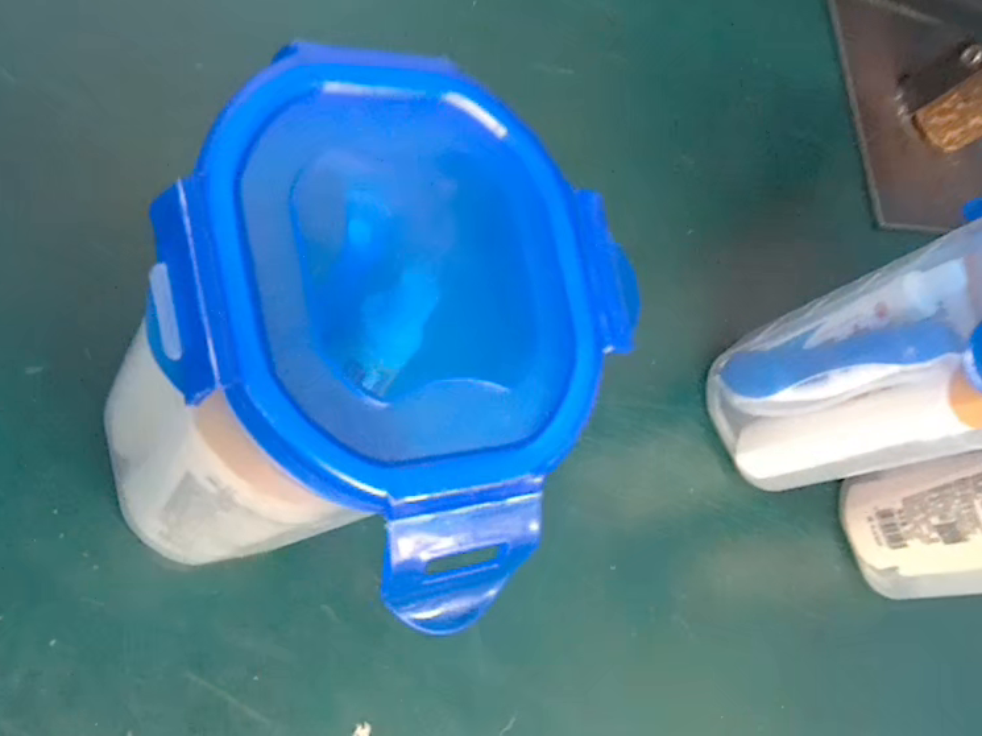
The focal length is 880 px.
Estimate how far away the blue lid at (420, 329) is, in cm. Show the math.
Real size ~ 8.2 cm
Edge pixels: (215, 123), (555, 464)
Size in the image = sqrt((555 - 215)**2 + (464 - 123)**2) = 482 px
Depth = focal length * real size / size in the image = 880 * 8.2 / 482 = 15.0 cm
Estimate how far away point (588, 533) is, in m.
0.349
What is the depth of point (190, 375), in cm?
14.8
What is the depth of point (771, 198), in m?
0.437
